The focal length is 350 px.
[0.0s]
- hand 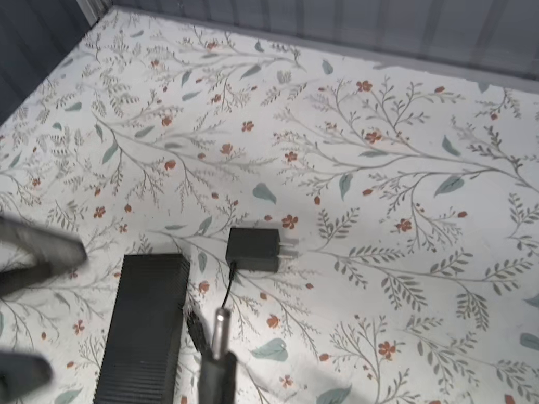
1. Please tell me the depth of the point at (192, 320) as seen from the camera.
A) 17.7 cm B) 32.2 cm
B) 32.2 cm
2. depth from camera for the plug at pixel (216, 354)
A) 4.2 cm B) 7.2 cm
B) 7.2 cm
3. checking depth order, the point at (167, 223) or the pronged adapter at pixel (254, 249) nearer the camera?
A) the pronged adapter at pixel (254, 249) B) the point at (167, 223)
A) the pronged adapter at pixel (254, 249)
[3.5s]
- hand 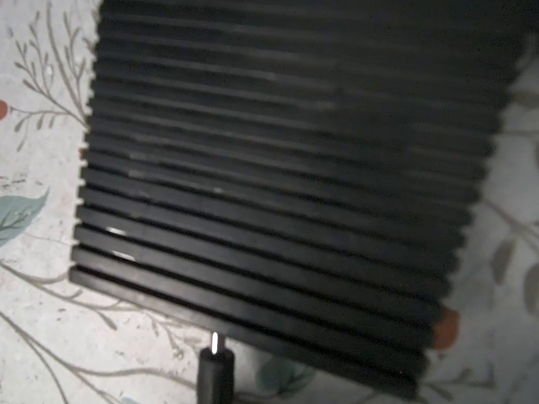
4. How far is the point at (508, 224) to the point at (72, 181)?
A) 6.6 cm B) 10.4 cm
B) 10.4 cm
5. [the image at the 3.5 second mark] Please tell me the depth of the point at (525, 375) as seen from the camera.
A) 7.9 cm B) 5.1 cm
A) 7.9 cm
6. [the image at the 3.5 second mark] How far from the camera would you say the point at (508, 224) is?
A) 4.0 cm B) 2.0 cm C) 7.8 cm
C) 7.8 cm
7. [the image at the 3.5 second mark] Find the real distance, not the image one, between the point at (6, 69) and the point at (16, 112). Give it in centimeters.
1.2 cm.
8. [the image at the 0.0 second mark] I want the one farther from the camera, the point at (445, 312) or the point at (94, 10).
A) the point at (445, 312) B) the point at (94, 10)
B) the point at (94, 10)
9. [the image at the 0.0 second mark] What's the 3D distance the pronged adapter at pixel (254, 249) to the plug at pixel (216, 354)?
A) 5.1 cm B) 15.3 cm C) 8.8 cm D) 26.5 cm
D) 26.5 cm
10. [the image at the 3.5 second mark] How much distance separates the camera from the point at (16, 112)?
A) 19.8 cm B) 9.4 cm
B) 9.4 cm
